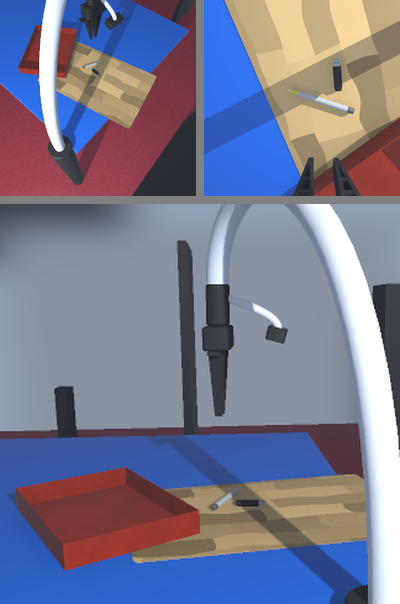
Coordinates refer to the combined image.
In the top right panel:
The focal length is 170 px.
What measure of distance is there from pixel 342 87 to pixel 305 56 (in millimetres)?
79

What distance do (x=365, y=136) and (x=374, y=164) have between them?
6.2 centimetres

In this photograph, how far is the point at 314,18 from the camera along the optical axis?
263 millimetres

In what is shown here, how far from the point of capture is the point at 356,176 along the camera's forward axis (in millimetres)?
335

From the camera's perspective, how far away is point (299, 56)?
0.281 m

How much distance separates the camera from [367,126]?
307 millimetres

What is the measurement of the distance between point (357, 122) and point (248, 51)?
225mm

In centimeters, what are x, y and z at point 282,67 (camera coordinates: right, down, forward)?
(-3.3, -5.0, 28.8)

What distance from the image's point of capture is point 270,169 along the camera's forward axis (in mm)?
348

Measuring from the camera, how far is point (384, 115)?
0.299m

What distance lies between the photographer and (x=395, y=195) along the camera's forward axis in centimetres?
34.2

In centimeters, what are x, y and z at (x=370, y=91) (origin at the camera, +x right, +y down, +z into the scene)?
(11.7, -1.2, 28.9)

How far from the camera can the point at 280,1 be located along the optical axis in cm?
26.1

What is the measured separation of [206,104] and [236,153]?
0.108 m
